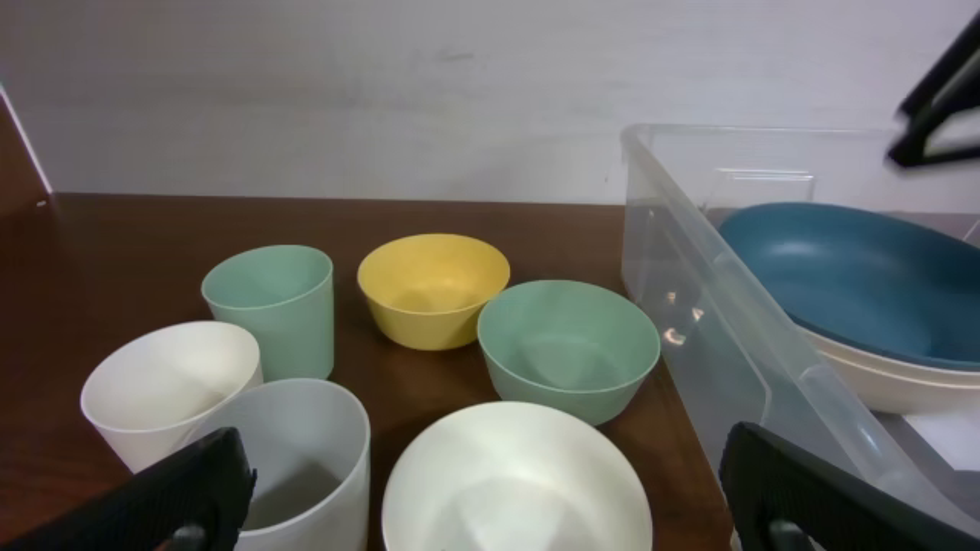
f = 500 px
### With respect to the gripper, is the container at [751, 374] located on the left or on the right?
Right

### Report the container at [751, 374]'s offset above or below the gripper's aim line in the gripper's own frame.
7.0 centimeters down

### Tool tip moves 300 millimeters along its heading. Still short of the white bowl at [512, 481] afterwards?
No

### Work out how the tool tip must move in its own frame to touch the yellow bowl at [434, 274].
5.2 centimeters to the left, 12.3 centimeters down, 33.1 centimeters forward

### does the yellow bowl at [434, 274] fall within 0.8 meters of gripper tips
Yes

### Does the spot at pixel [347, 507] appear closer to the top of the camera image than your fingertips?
No

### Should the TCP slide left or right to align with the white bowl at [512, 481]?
Right

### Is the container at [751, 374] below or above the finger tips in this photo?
Above

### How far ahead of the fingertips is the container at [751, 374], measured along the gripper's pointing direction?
11.7 centimeters

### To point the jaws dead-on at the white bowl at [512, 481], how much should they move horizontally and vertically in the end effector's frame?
1.2 centimeters to the right, 15.0 centimeters down

